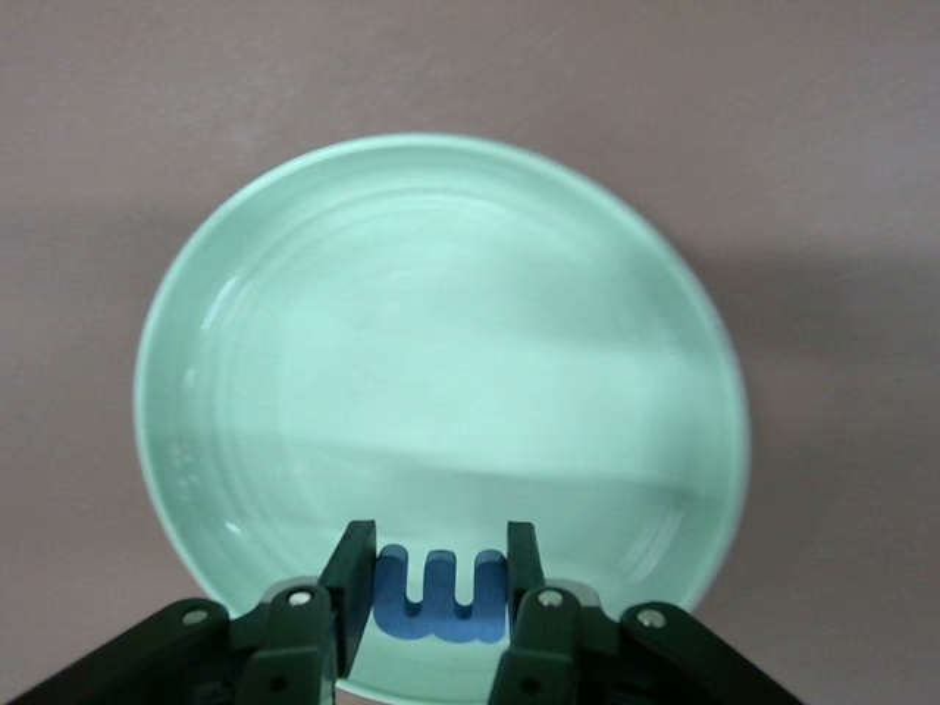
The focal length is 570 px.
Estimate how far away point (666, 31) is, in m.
0.168
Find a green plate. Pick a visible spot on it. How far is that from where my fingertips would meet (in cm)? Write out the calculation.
Where the fingertips would meet: pixel (438, 573), depth ≈ 16.4 cm
Green plate: pixel (441, 353), depth ≈ 19.7 cm
Forward = object depth - fingertip depth = 19.7 - 16.4 = 3.3 cm
Right of the fingertips ≈ -0.1 cm
Down from the fingertips ≈ -6.4 cm
Distance = sqrt(forward^2 + right^2 + down^2) = sqrt(3.3^2 + (-0.1)^2 + (-6.4)^2) = 7.2 cm
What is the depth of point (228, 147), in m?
0.195
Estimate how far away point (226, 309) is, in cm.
19.6
